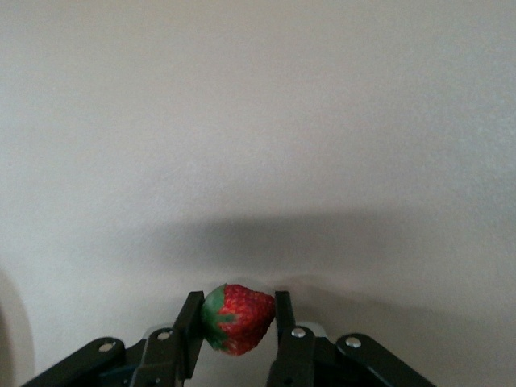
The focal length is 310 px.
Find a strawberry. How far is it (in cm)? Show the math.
Position in the image: (239, 319)
Endpoints: (202, 309), (267, 330)
Size in pixels = √((267 − 202)² + (330 − 309)²) = 68 px
Actual size ≈ 3.2 cm
Distance from the camera = focal length × actual size / size in pixels = 310 × 3.2 / 68 = 14.6 cm
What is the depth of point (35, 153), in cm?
26.2
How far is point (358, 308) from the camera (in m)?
0.153
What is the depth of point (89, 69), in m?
0.234
